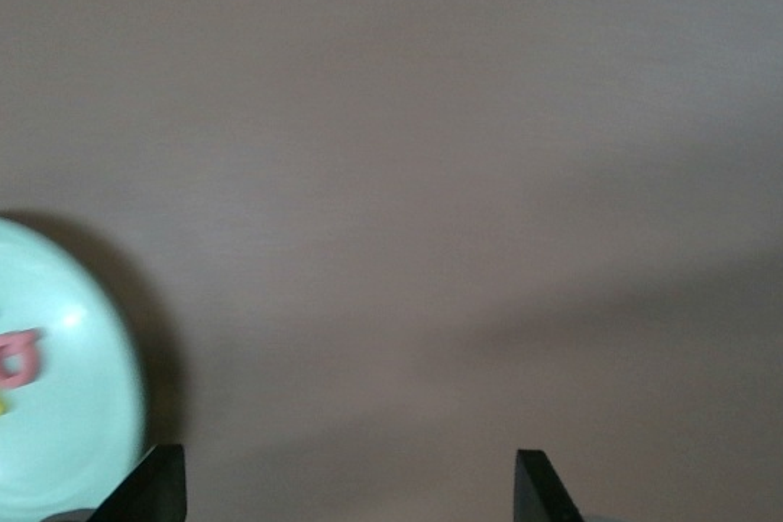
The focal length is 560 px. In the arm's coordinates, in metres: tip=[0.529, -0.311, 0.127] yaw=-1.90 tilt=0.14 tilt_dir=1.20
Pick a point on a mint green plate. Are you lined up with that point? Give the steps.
Mint green plate: pixel (49, 457)
Spot straight below the gripper: (401, 362)
Offset right in the picture ~ -0.205 m
Offset up in the picture ~ -0.058 m
Picture right, in the arm's axes = (cos(yaw), sin(yaw)) = (cos(-1.90), sin(-1.90)) = (-0.323, -0.946)
Picture up, in the arm's axes = (-sin(yaw), cos(yaw)) = (0.946, -0.323)
Move = offset right * picture right + offset up * picture up = -0.205 * (-0.323, -0.946) + (-0.058) * (0.946, -0.323) = (0.011, 0.213) m
Target = tip + move = (0.529, -0.311) + (0.011, 0.213) = (0.540, -0.098) m
Distance to move = sqrt(0.011**2 + 0.213**2) = 0.213 m
Lined up (within 0.02 m)? 0.213 >= 0.02, so no
